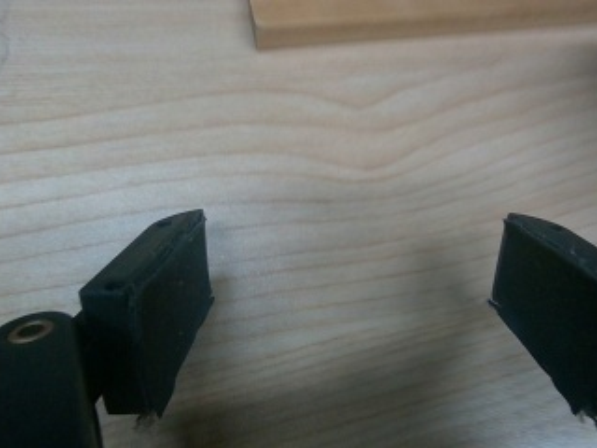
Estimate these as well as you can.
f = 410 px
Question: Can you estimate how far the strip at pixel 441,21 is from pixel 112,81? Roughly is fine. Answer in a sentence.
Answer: The actual distance between pixel 112,81 and the strip at pixel 441,21 is close to 12 cm.

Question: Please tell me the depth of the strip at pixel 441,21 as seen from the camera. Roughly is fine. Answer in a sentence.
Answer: The strip at pixel 441,21 appears at a camera distance of 15 cm.

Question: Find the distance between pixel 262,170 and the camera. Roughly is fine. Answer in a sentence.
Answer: The estimated depth of pixel 262,170 from the camera is 12 cm.

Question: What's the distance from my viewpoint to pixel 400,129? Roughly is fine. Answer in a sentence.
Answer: The camera sees pixel 400,129 at a depth of 13 cm.

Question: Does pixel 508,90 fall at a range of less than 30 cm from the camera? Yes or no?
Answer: Yes

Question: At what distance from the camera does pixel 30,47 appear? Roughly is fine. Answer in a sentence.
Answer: The camera is separated from pixel 30,47 by 14 cm.

